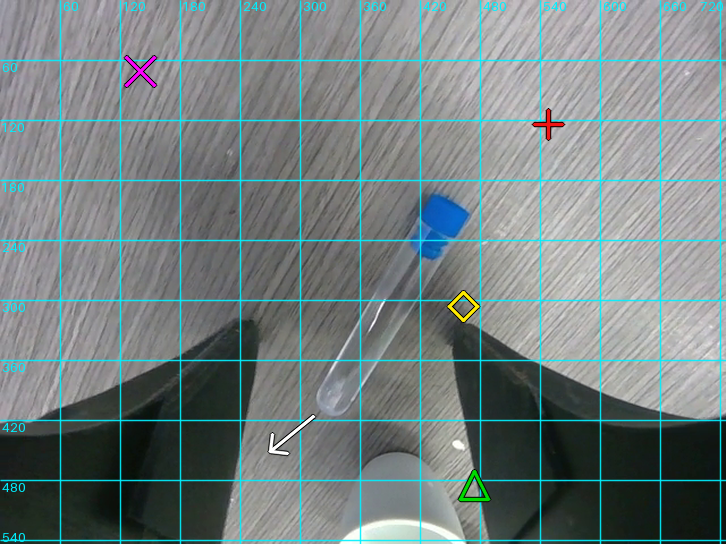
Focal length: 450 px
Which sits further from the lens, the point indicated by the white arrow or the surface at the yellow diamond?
the point indicated by the white arrow
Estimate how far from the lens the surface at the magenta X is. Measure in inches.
Maybe 4.8 inches.
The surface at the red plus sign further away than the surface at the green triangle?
no
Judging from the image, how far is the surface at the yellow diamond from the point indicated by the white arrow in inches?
Roughly 3.7 inches.
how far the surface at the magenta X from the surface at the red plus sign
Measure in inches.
Best guess: 4.5 inches.
